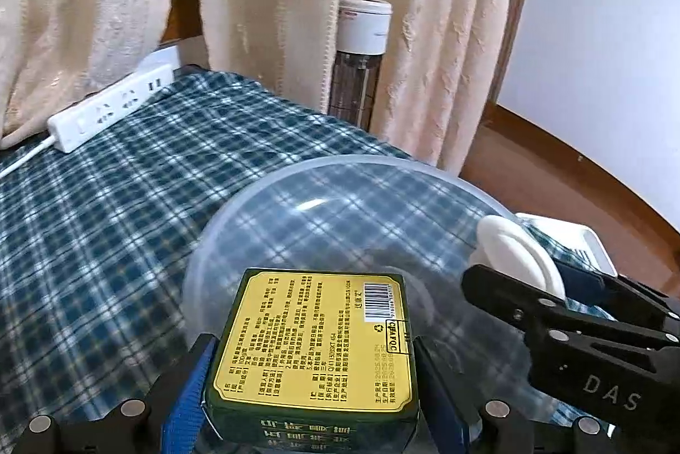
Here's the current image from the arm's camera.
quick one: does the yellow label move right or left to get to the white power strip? left
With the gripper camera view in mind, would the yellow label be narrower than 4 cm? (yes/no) no
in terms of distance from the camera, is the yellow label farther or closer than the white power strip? closer
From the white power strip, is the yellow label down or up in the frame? down
